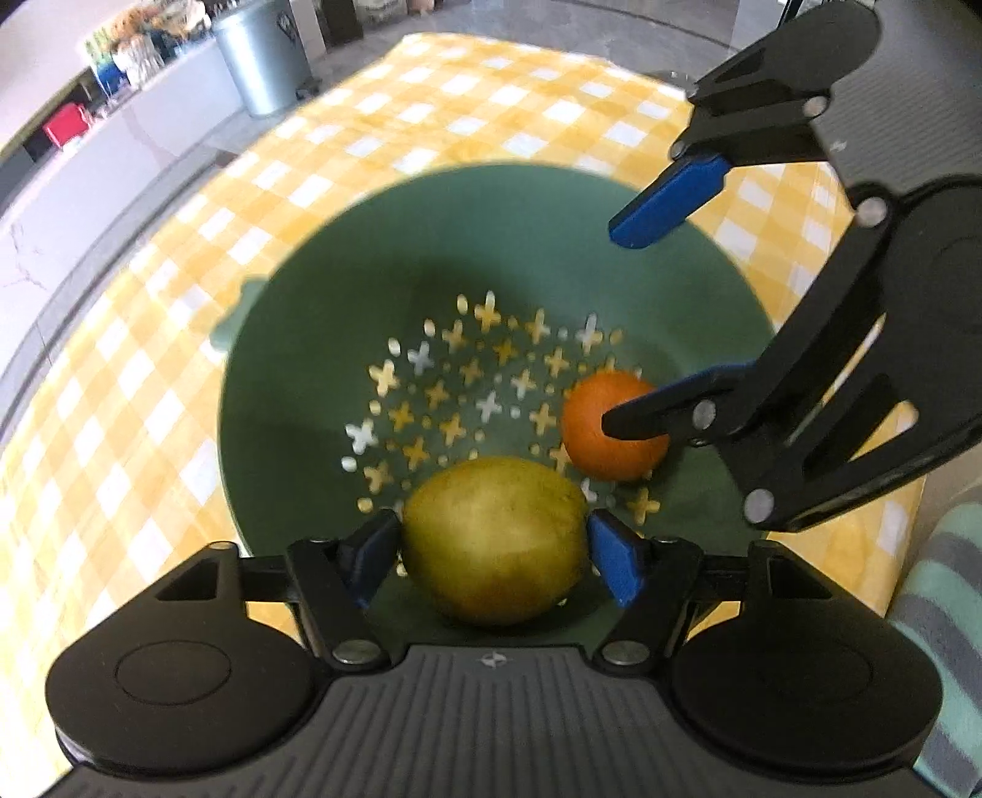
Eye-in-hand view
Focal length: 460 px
The gripper is over the yellow-green pear and must go to the green colander. Which way across the image should it move, left or right? Left
Suppose wrapping paper unrolled sideways across the frame reached the green colander first and the yellow-green pear second. Which edge, left or right, did it start at? Left
With a gradient filter shading the upper part of the frame, which of the green colander or the yellow-green pear receives heavier shading? The green colander
